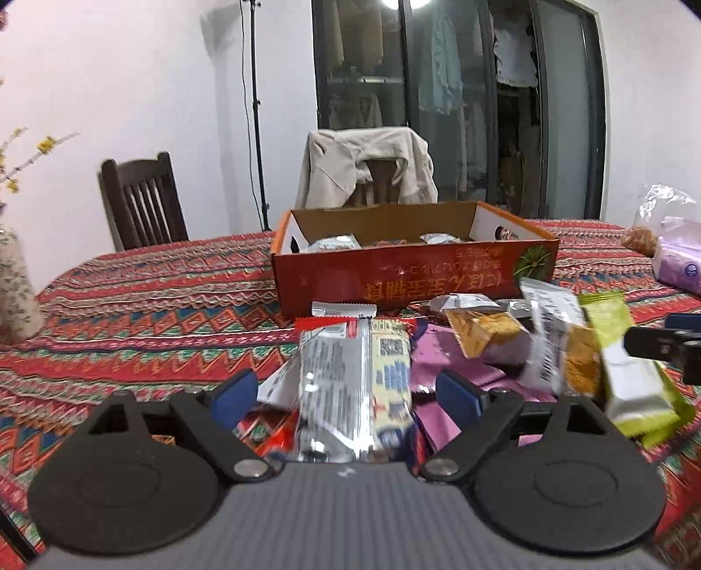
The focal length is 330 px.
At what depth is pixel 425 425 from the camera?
0.176m

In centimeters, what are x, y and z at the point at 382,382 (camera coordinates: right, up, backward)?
(1.9, -5.1, -17.8)

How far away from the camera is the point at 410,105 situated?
5.804ft

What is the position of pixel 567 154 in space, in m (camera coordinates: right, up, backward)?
(1.681, 1.051, -1.930)

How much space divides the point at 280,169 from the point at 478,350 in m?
1.783

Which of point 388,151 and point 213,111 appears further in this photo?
point 213,111

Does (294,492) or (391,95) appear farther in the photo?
(391,95)

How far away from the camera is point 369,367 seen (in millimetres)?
186

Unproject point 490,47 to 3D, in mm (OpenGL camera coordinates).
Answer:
(946, 1628, -1565)

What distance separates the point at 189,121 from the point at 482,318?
1501 millimetres

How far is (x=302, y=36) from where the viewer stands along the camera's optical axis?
1.442 meters

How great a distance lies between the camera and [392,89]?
1931 mm

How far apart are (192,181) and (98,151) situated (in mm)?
695

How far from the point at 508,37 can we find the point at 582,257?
9.581 ft

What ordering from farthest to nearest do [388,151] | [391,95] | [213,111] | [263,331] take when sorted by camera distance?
[391,95]
[213,111]
[388,151]
[263,331]

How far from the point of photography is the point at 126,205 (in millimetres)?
695

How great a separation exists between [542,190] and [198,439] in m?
2.586

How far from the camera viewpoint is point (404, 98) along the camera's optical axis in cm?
179.7

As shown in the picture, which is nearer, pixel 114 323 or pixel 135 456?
pixel 135 456

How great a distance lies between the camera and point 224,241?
60.2 cm

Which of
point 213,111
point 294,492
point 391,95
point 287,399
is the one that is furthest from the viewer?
point 391,95

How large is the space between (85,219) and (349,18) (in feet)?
7.014

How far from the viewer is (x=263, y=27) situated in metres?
1.379
